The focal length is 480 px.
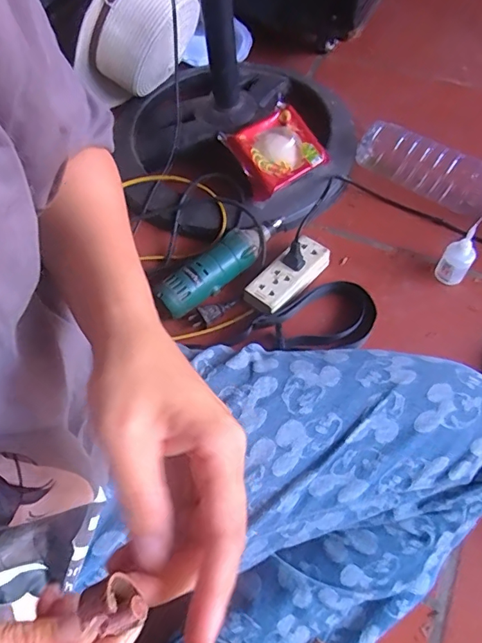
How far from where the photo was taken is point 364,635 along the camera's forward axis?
0.407 m

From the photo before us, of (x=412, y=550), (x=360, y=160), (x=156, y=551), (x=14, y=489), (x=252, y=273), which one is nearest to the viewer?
(x=156, y=551)

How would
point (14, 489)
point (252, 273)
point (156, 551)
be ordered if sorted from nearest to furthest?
point (156, 551)
point (14, 489)
point (252, 273)

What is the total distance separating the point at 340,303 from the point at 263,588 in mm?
342

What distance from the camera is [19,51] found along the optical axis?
194 mm

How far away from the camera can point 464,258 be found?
1.942ft

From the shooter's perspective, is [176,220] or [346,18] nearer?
[176,220]

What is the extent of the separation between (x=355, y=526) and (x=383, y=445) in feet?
0.259

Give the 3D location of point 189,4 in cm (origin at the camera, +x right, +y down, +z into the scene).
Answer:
(-7.9, -48.6, 73.0)

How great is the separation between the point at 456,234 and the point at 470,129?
0.294 meters

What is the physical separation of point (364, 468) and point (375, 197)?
0.467 meters

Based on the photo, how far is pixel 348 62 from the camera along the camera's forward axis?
2.994ft

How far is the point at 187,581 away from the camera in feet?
0.637

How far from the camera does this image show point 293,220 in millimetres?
674

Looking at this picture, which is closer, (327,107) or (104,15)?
(104,15)

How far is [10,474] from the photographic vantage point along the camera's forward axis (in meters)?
0.246

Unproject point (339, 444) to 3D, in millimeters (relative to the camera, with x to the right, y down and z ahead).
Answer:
(75, 94, 365)

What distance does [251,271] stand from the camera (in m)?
0.628

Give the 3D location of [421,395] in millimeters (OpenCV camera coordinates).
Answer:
(147, 60, 390)

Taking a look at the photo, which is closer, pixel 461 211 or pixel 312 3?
pixel 461 211

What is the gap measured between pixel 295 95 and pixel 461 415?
23.71 inches

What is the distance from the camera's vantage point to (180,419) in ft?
0.683

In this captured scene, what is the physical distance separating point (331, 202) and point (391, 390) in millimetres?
392
